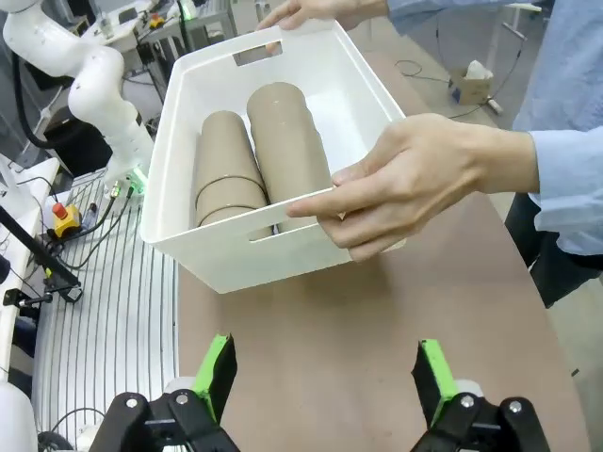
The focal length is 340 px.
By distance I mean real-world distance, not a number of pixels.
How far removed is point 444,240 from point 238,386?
41.4cm

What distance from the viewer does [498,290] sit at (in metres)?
0.487

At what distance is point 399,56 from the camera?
2727 mm

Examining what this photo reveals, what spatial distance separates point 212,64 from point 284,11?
0.140m

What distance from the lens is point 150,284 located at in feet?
2.397

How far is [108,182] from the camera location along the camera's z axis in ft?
2.807

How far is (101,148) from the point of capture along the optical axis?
2019 millimetres

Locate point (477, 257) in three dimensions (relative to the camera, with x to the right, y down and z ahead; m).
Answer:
(0.303, 0.035, 0.526)

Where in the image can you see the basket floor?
[244, 120]

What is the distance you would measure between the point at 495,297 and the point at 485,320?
0.153ft

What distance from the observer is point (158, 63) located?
2.094 meters

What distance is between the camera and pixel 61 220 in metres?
0.812

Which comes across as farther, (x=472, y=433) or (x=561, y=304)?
(x=561, y=304)

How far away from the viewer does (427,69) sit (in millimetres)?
2554

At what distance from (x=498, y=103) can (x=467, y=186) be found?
2713 millimetres

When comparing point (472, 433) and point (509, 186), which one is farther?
point (509, 186)

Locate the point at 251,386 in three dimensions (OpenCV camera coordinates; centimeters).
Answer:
(-7.3, 21.8, 45.8)

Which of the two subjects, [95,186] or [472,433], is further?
[95,186]
